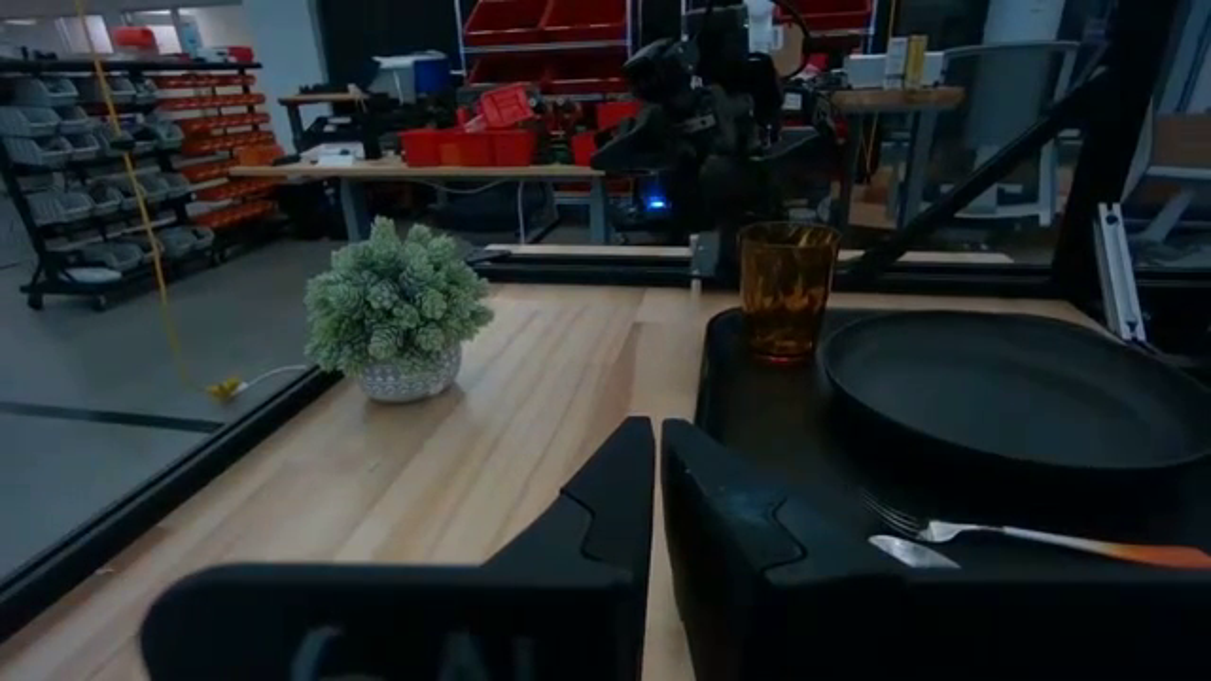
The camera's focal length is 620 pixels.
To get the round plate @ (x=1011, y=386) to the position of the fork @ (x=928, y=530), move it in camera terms 14.3 centimeters to the left, 7.2 centimeters down and 14.5 centimeters back.
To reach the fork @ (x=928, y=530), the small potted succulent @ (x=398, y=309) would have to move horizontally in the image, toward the right.
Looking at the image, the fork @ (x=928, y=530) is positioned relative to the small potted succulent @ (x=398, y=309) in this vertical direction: down.
